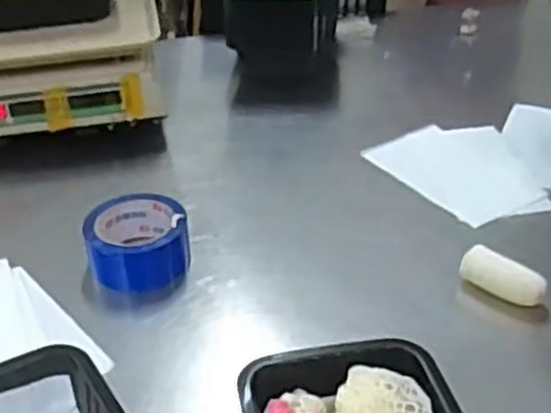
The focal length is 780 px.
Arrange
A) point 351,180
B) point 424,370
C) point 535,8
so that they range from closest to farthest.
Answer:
point 424,370, point 351,180, point 535,8

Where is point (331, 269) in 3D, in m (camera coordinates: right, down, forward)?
(0.058, 0.067, 0.818)

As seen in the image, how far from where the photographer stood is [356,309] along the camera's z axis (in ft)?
2.547

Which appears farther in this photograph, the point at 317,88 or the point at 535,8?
the point at 535,8

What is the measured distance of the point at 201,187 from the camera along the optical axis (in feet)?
3.116

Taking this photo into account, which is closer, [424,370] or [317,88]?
[424,370]

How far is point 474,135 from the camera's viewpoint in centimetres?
102.9

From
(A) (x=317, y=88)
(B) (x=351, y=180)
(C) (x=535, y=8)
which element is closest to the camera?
(B) (x=351, y=180)

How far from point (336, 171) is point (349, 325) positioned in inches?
10.42

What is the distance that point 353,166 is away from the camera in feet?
3.217

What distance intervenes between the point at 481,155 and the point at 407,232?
0.589 ft

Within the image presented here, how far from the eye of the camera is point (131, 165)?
1043mm

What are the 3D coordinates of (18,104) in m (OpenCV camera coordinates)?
(-0.322, -0.126, 0.980)

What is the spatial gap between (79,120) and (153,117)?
0.309 ft

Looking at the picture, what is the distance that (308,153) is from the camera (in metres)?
1.016

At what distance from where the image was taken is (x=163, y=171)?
1.043 meters

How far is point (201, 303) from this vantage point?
0.782 metres

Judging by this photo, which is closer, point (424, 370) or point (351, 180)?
point (424, 370)

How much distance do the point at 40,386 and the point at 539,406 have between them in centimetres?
42.8

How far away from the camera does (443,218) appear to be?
0.874 metres

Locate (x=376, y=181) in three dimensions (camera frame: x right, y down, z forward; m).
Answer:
(0.119, -0.028, 0.946)

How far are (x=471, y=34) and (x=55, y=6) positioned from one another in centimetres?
66.0

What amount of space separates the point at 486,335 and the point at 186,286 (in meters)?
0.299
